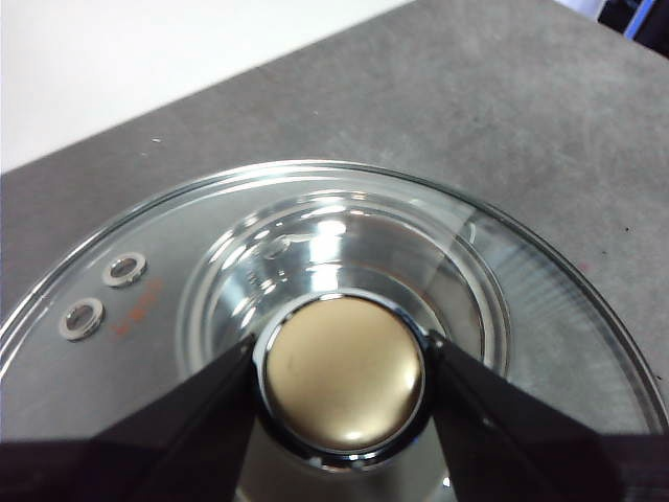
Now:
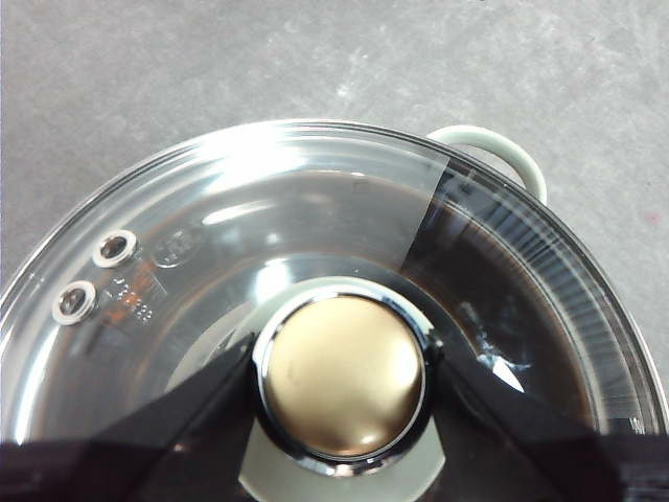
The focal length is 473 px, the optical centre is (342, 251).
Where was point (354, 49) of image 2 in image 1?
[384, 149]
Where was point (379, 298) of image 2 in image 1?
moved
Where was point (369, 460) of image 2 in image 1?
moved
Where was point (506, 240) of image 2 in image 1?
[452, 249]
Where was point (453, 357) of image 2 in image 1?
on the gripper
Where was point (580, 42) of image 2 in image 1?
[543, 150]
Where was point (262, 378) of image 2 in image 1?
moved
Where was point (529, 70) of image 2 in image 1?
[503, 167]
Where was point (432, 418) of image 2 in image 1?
moved
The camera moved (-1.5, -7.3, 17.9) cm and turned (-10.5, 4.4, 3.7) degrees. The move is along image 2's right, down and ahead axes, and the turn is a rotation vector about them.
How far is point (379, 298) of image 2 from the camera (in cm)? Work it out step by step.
Same point in image 1: it moved, so can't triangulate
Depth ~ 12.1 cm
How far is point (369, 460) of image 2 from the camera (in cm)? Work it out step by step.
Same point in image 1: it moved, so can't triangulate
Depth ~ 10.8 cm
